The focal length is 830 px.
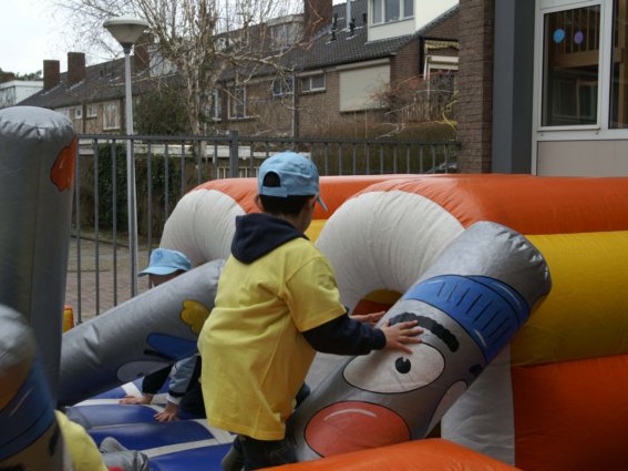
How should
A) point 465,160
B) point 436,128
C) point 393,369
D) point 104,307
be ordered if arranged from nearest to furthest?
point 393,369
point 465,160
point 104,307
point 436,128

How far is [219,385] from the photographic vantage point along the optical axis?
271 centimetres

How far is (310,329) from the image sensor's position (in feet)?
8.45

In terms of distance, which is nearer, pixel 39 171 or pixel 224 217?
pixel 39 171

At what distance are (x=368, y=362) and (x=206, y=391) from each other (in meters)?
0.55

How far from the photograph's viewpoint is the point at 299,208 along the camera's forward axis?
9.12 feet

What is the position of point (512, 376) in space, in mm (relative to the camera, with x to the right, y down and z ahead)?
(704, 499, 2942)

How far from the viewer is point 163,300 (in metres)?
3.73

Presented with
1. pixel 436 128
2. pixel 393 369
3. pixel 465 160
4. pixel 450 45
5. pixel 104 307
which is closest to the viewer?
pixel 393 369

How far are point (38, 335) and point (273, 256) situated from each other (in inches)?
34.7

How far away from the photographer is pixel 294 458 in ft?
8.81

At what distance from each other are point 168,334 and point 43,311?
97cm

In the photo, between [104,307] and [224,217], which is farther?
[104,307]

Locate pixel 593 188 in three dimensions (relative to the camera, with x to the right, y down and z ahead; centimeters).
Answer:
(120, -20, 358)

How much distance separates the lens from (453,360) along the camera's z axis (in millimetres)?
2667

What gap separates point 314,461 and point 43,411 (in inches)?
49.2

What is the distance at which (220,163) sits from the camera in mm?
12162

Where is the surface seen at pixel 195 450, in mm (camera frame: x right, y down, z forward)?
(-524, 950, 3643)

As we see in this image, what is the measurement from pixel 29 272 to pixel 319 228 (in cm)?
187

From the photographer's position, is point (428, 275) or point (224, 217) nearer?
point (428, 275)

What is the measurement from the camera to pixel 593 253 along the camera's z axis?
10.5 ft

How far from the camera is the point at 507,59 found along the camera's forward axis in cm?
760

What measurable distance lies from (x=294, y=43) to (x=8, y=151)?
62.6ft
